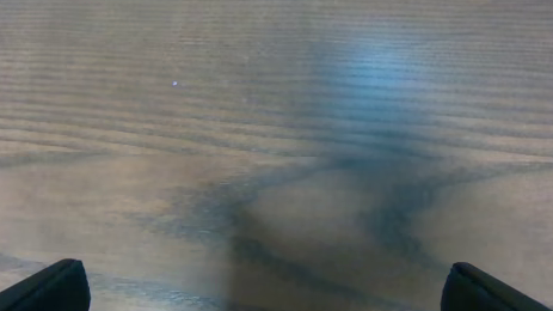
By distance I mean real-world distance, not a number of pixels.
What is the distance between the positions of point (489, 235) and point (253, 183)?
11.8 centimetres

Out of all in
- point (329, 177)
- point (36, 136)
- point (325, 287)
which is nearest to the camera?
point (325, 287)

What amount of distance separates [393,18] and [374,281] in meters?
0.158

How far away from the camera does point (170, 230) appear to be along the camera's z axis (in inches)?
7.93

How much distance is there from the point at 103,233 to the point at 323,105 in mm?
139

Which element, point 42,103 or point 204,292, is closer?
point 204,292

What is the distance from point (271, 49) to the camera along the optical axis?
0.240 metres

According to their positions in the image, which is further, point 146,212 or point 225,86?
point 225,86

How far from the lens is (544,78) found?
0.221 metres

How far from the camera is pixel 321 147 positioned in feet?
0.700

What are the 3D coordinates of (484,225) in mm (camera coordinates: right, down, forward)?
(101, 34, 193)

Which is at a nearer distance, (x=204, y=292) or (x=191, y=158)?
(x=204, y=292)

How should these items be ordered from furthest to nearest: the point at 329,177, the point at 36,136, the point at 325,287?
the point at 36,136
the point at 329,177
the point at 325,287

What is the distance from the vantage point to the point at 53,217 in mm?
208

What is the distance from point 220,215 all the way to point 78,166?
0.090 metres

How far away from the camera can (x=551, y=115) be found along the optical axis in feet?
0.696

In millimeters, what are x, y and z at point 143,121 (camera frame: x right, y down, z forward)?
(-79, -20, 226)

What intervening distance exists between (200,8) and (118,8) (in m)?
0.059

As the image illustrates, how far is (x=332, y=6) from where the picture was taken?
0.250 metres

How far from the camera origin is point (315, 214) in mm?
200

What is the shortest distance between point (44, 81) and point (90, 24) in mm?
50

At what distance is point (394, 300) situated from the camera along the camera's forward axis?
183 mm

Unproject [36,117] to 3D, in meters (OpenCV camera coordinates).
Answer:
(-0.149, -0.023, 0.233)
